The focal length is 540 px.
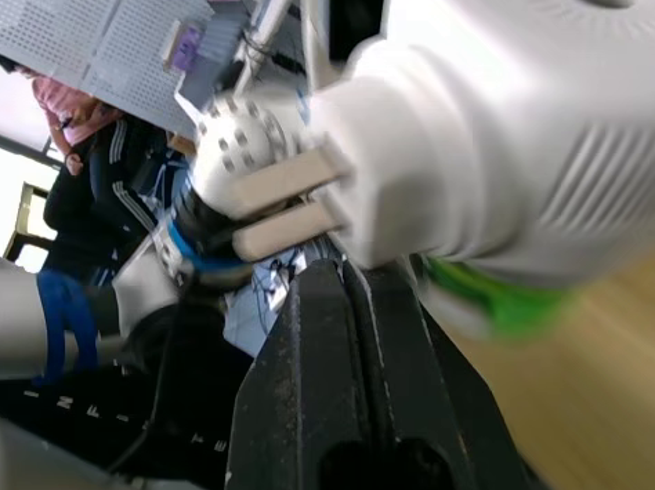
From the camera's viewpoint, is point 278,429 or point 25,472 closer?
point 278,429

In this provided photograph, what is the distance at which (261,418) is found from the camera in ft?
0.208

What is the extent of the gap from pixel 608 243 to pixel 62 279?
0.330 metres

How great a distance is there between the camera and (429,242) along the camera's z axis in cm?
8.1

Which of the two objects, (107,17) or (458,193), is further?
(107,17)

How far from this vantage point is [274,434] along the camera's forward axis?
0.061 meters

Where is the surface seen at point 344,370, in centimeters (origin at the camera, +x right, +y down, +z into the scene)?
(0.2, 1.5, 6.7)

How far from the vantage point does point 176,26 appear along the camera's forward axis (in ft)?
4.617

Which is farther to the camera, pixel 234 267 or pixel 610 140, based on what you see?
pixel 234 267

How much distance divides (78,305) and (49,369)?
1.65 inches

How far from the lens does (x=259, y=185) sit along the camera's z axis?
7.8 centimetres

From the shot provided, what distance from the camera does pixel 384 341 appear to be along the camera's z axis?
0.230 ft

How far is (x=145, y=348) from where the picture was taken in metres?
0.344

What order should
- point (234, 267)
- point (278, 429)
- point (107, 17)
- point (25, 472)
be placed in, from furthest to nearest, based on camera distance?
point (107, 17) > point (234, 267) > point (25, 472) > point (278, 429)

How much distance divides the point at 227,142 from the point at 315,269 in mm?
215

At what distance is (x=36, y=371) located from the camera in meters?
0.322

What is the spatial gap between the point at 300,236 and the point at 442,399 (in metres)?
0.033

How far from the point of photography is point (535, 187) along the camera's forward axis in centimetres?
7.4

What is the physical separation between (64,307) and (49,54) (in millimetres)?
1306

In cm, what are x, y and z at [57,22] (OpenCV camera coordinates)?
(-70.2, -57.8, 132.2)

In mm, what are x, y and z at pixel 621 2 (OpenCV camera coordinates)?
(41, -34, 75)

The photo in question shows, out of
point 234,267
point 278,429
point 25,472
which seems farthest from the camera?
point 234,267
